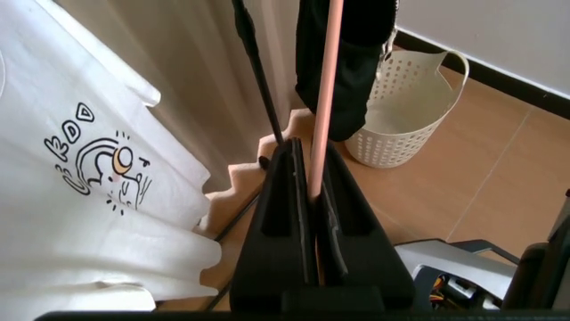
The distance between the lens and the spot at x=134, y=28 is 65.0 cm.
A straight line from the spot at x=182, y=135 to the spot at x=494, y=147 would be 117.6 cm long.
The distance from the camera to the spot at x=459, y=173 is 113.0 cm.
Along the optical axis, the spot at x=182, y=135 is offset behind the spot at x=118, y=135 by 31.9 cm.
Between the spot at x=8, y=201 and the spot at x=494, y=147, the one lying at greater depth is the spot at x=494, y=147.
